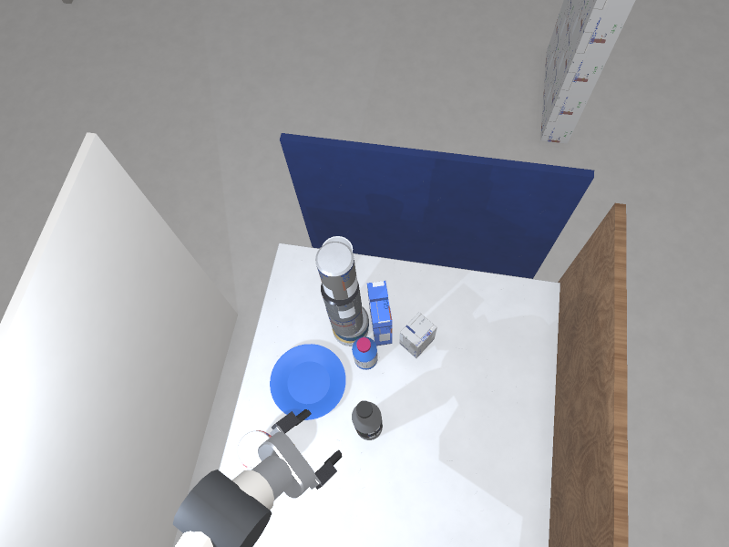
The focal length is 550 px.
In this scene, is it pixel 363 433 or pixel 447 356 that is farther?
pixel 447 356

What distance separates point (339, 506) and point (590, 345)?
24.06 inches

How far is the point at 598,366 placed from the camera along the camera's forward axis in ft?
3.212

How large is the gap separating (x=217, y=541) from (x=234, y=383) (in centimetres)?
132.6

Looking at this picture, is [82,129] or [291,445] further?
[82,129]

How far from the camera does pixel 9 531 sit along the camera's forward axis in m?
1.033

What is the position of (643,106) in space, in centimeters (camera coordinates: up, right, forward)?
(73.9, 123.5, 244.2)

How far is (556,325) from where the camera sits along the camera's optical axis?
4.274 ft

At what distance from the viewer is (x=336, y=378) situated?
49.84 inches

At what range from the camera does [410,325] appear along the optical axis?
122.1cm

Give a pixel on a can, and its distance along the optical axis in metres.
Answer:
(337, 270), 0.934 metres

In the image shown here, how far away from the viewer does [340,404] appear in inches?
49.37

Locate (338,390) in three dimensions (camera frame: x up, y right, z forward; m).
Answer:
(-0.265, -0.059, 1.252)

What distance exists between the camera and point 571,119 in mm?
2241

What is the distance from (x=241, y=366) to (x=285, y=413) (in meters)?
0.875

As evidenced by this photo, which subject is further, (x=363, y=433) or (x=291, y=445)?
(x=363, y=433)

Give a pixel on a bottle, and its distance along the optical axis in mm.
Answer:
(367, 420), 1055 mm

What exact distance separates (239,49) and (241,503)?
7.933 ft

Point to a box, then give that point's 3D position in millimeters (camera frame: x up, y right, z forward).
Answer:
(380, 312), at (-81, 33, 1152)

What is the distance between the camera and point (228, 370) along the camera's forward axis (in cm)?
205.7
